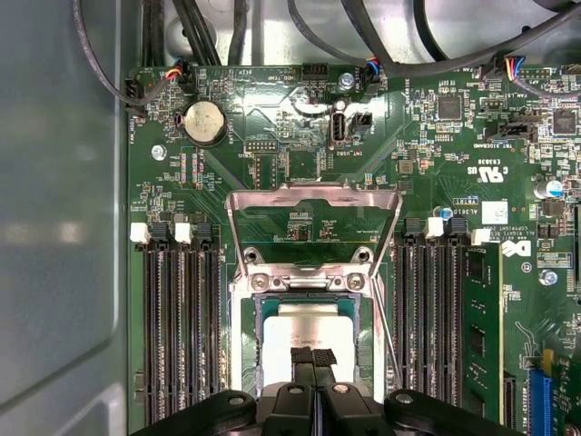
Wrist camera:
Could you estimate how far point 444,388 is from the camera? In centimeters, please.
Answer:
17.6
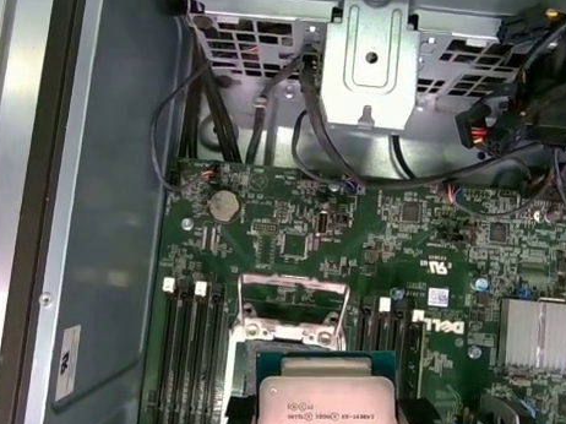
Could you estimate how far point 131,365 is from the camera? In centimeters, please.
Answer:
29.3
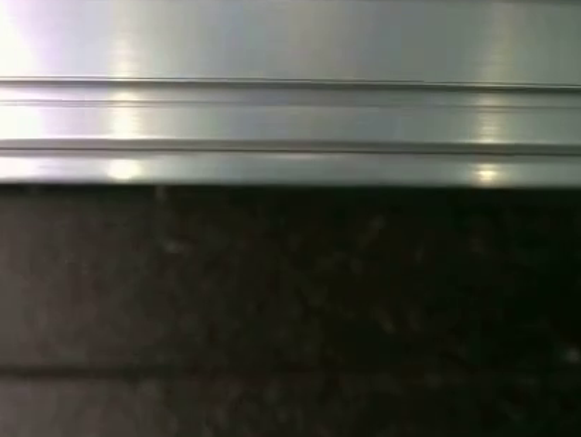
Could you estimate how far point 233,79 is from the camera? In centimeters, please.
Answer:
20.6
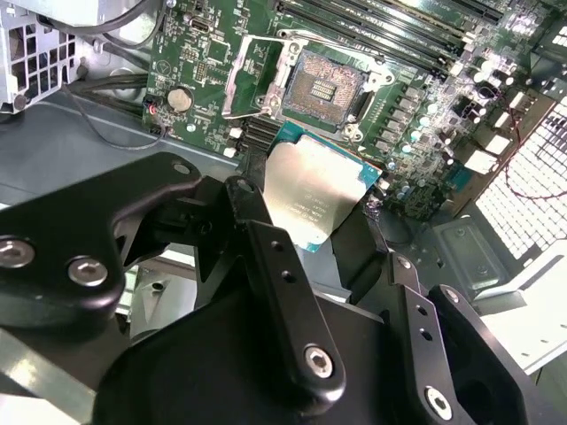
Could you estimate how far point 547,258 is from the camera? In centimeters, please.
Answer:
23.1
